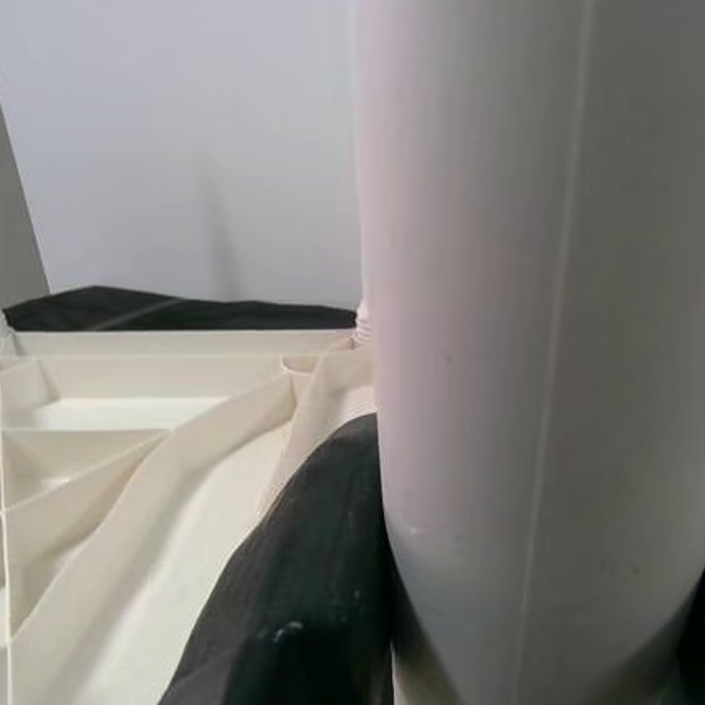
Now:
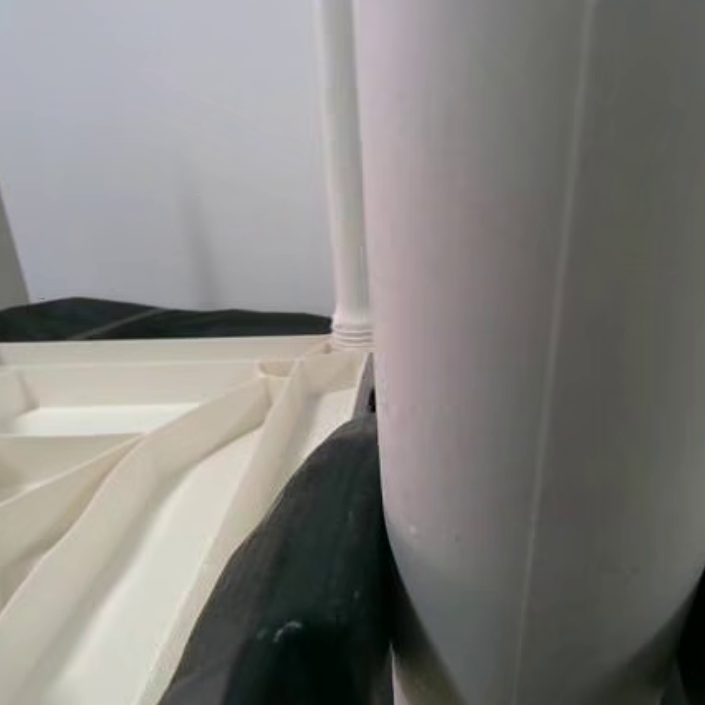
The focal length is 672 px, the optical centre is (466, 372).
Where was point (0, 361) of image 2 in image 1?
[22, 351]
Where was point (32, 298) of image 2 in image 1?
[52, 290]
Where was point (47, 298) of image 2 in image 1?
[67, 288]
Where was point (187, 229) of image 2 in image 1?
[210, 219]
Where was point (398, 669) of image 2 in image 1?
on the gripper
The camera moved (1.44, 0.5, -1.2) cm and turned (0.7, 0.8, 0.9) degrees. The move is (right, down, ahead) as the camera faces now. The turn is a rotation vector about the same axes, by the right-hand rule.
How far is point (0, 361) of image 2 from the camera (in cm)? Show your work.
Same point in image 1: (22, 351)
Lens distortion: small
Corrected for the turn = (22, 351) rotated by (-0.7, -0.8, -0.9) degrees = (8, 366)
Parallax in x = 8 - 0 = 8 px, too small to triangulate
Depth by eye ≈ 55.6 cm
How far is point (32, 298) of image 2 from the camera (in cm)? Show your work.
Same point in image 1: (52, 290)
Lens distortion: small
Corrected for the turn = (52, 290) rotated by (-0.7, -0.8, -0.9) degrees = (38, 304)
Parallax in x = 38 - 32 = 6 px, too small to triangulate
Depth by eye ≈ 70.4 cm
